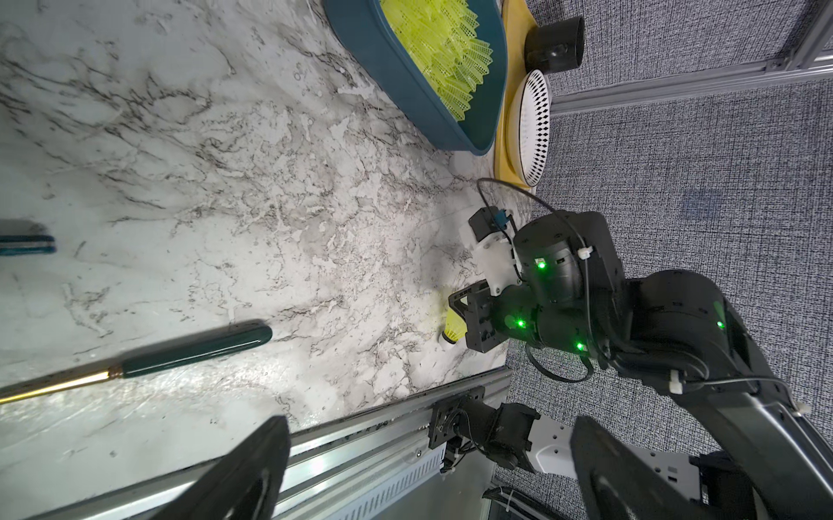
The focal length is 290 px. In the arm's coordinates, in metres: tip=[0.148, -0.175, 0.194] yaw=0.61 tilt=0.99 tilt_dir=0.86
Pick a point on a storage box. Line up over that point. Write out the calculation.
Storage box: at (405, 94)
Where the gripper would land: (199, 304)
Offset right in the picture ≈ 0.183 m
Offset up in the picture ≈ 0.150 m
Picture right, in the arm's axes = (cos(yaw), sin(yaw)) = (cos(0.61), sin(0.61)) = (0.820, 0.573)
Picture up, in the arm's axes = (-sin(yaw), cos(yaw)) = (-0.573, 0.820)
Move = offset right × picture right + offset up × picture up = 0.183 × (0.820, 0.573) + 0.150 × (-0.573, 0.820) = (0.064, 0.228) m
Goal = tip + move = (0.148, -0.175) + (0.064, 0.228) = (0.212, 0.053) m
Length of the move = √(0.064² + 0.228²) = 0.237 m
Already lined up (within 0.02 m)? 0.237 ≥ 0.02, so no
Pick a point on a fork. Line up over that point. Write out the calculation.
Fork: at (193, 349)
Where the gripper would land: (199, 304)
Offset right in the picture ≈ -0.010 m
Offset up in the picture ≈ -0.025 m
Picture right, in the arm's axes = (cos(yaw), sin(yaw)) = (cos(0.61), sin(0.61)) = (0.820, 0.573)
Picture up, in the arm's axes = (-sin(yaw), cos(yaw)) = (-0.573, 0.820)
Move = offset right × picture right + offset up × picture up = -0.010 × (0.820, 0.573) + (-0.025) × (-0.573, 0.820) = (0.006, -0.026) m
Goal = tip + move = (0.148, -0.175) + (0.006, -0.026) = (0.154, -0.201) m
Length of the move = √(0.006² + (-0.026)²) = 0.027 m
Already lined up (within 0.02 m)? 0.027 ≥ 0.02, so no
